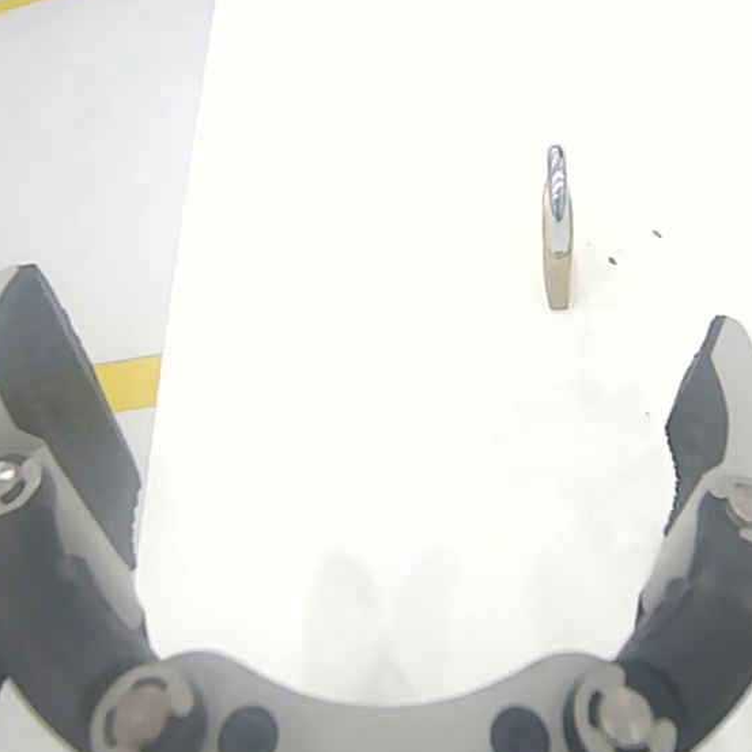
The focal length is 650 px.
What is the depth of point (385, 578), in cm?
23.2
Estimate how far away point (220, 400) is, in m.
0.285
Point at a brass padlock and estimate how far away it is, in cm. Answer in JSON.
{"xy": [559, 240], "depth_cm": 23.9}
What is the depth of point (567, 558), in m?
0.222
